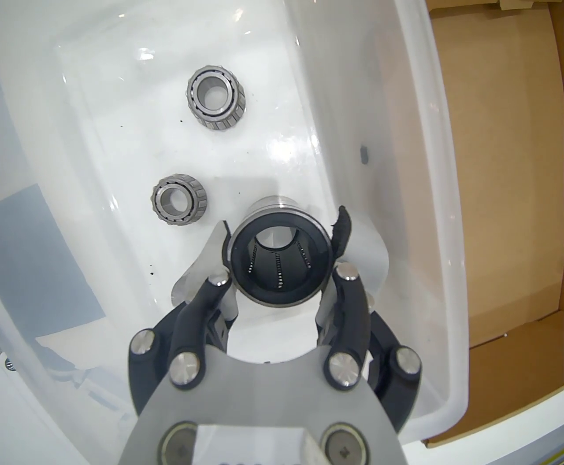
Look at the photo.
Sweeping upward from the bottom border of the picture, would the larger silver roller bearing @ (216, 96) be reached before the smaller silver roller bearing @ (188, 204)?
no
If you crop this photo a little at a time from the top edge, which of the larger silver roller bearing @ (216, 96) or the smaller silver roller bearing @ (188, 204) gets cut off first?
the larger silver roller bearing
